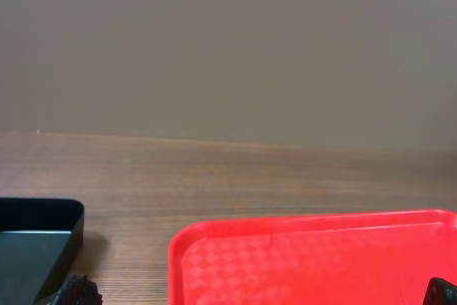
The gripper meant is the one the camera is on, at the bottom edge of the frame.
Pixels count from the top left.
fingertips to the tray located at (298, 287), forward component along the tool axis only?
Looks like 17.1 cm.

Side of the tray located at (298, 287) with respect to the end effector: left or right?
Hmm, right.

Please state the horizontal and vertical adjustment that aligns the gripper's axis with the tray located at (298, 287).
Move 3.6 cm right and 16.3 cm down.

